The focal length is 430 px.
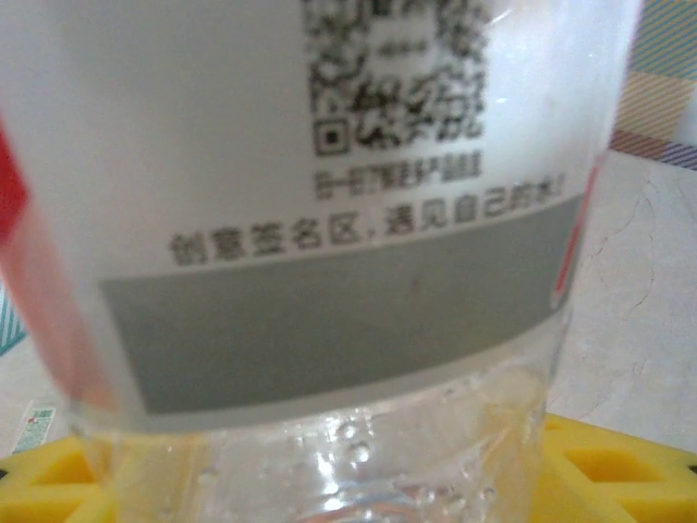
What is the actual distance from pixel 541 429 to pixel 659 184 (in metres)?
0.600

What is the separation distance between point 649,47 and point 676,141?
0.454ft

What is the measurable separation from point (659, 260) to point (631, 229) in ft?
0.166

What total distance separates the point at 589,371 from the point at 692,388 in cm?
8.1

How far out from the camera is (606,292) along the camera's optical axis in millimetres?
452

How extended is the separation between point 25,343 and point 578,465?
0.655 m

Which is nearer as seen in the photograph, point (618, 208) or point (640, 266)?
point (640, 266)

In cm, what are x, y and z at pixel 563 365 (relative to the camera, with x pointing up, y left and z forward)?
(-9.9, -21.4, 41.0)

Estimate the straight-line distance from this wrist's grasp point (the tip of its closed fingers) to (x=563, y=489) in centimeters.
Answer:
4.5

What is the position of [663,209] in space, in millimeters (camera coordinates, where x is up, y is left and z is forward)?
(64, -387, 509)

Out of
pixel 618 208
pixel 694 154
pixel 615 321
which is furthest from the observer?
pixel 694 154

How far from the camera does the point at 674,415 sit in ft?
1.201

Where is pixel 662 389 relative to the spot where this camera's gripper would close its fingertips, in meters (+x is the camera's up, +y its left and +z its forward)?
(-0.079, -0.288, 0.288)

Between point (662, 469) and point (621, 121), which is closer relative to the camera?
point (662, 469)

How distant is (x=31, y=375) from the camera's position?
51.0 centimetres

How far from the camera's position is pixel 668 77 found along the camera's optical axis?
1.806ft

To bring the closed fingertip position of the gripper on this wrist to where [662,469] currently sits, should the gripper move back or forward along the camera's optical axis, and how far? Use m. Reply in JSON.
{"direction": "back", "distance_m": 0.030}

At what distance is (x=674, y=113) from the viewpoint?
1.879ft

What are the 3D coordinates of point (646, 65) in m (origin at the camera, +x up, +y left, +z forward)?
(0.259, -0.400, 0.557)

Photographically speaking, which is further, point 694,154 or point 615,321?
point 694,154

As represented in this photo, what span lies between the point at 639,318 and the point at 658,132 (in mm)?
332

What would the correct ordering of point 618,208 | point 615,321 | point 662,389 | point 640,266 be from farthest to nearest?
point 618,208
point 640,266
point 615,321
point 662,389

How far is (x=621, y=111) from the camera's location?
24.12 inches

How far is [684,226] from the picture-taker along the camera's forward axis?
0.489m

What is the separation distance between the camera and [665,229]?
19.30 inches

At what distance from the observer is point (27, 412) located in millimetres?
477

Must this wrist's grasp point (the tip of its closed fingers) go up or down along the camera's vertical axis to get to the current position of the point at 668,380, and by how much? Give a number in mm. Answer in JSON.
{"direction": "down", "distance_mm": 72}
